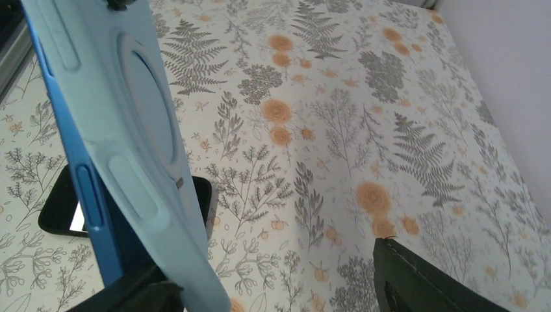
(1) Does the phone seen at <62, 216> lie closer than 15 centimeters to the tips of the claw?
Solution: no
(2) For a student exercise: find the displacement, in the gripper frame, from the fingertips to the pale blue case seen at <100, 45>. Tell me briefly.
Solution: Roughly 4.9 centimeters left, 6.7 centimeters up and 0.6 centimeters forward.
